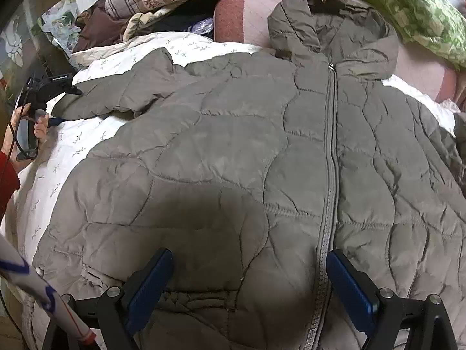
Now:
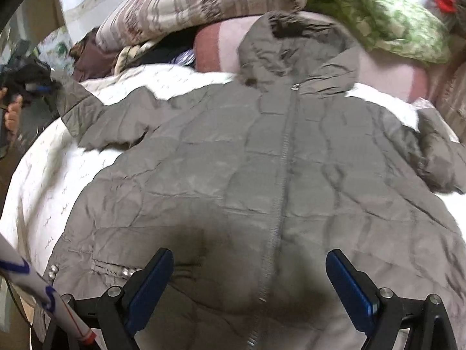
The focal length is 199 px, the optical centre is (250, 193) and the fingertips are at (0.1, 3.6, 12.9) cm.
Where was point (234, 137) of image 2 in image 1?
[270, 112]
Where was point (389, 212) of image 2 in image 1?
[443, 224]
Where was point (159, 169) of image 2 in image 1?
[174, 146]
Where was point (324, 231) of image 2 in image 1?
[387, 244]
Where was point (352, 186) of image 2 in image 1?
[407, 189]
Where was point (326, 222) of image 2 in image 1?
[388, 233]
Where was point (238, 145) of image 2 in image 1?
[275, 123]
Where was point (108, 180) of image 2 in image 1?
[105, 157]
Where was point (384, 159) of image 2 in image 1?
[426, 161]
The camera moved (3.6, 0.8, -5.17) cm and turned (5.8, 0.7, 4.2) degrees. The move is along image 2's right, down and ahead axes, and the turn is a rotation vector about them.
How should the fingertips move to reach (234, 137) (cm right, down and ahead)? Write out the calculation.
In image 1: (270, 112)
Lens distortion: small
Corrected for the turn = (270, 112) rotated by (-5.8, -0.7, -4.2) degrees = (262, 134)
Disparity in x = 262 - 234 = 28 px
Pixels from centre = 262 - 250 = 12 px
Depth = (focal length · move right - pixels from centre · move ahead) / disparity = (199 · 3.6 - 12 · (-5.17)) / 28 = (716.4 - (-62.04)) / 28 = 778.44 / 28 = 27.8 cm
Right of the camera ≈ -2.2 cm
Down from the camera ≈ -8.1 cm
Offset = (right, down, depth) - fingertips = (-2.2, -8.1, 27.8) - (0.1, 3.6, 12.9) = (-2.3, -11.7, 14.9) cm
If I closed now, would that point be between the fingertips? no
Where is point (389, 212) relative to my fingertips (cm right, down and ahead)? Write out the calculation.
In image 1: (443, 224)
Lens distortion: too large to triangulate
Depth ≈ 16.7 cm
Right of the camera ≈ 14.3 cm
Down from the camera ≈ 1.9 cm
Offset = (right, down, depth) - fingertips = (14.3, 1.9, 16.7) - (0.1, 3.6, 12.9) = (14.2, -1.7, 3.8) cm
If I closed now, would that point be between the fingertips? no
